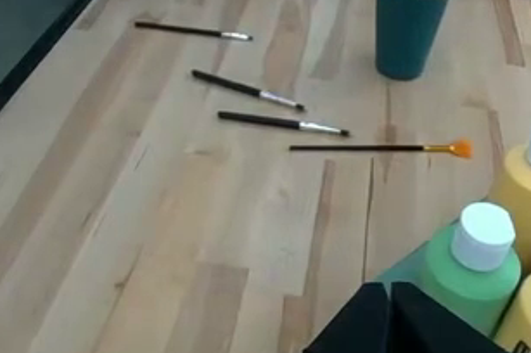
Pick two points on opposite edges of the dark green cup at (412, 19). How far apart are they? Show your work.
Real span ≈ 6.7 cm
Edge pixels: (376, 19), (440, 19)
Apparent span = 440 − 376 = 64 px
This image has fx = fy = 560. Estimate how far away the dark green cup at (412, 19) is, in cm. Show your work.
Distance from the camera = focal length × real span ÷ apparent span = 560 × 6.7 ÷ 64 = 58.6 cm
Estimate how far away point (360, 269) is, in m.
0.447
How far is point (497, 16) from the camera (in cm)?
75.0
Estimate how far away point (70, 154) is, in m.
0.503
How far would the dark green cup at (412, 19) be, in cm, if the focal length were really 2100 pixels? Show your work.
Distance from the camera = focal length × real span ÷ apparent span = 2100 × 6.7 ÷ 64 = 219.8 cm
